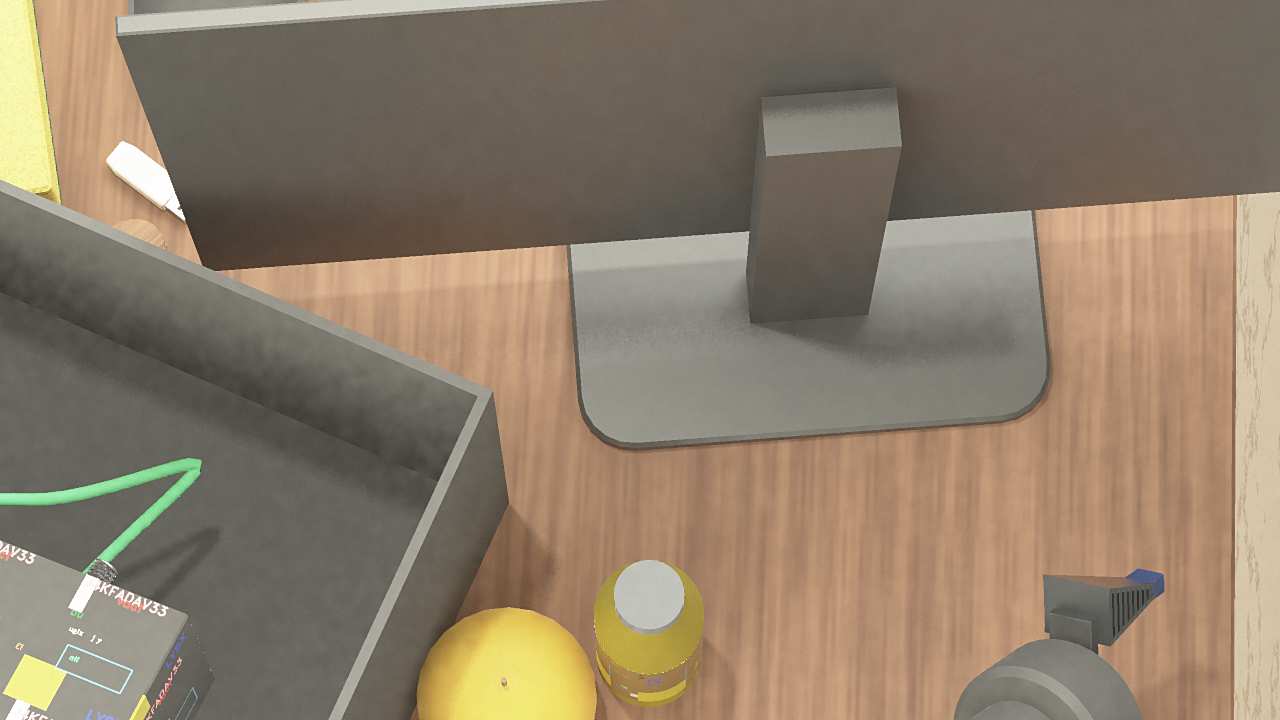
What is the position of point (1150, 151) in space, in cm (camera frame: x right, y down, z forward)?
(22.2, -9.1, 187.5)

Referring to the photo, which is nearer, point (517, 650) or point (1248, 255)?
point (517, 650)

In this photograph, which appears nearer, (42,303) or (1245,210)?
(42,303)

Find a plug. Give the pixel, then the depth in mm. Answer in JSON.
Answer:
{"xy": [145, 177], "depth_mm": 2024}

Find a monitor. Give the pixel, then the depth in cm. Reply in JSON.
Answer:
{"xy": [720, 175], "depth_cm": 186.0}

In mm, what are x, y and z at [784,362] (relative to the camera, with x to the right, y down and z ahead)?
(67, 1, 2002)

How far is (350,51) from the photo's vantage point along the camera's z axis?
165.8 centimetres

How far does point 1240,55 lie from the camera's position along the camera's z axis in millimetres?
1751

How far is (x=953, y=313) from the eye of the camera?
200.8 centimetres

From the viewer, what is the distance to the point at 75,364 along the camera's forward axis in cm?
200.9

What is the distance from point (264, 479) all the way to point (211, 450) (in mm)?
28

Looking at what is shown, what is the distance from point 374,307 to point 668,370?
142mm

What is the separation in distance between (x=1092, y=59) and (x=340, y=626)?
467mm

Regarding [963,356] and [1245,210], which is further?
[1245,210]

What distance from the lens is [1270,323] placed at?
2417 millimetres

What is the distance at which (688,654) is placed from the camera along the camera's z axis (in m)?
1.883

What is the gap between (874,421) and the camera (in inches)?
78.55

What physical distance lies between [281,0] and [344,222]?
7.83 inches

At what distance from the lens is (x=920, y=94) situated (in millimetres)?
1769
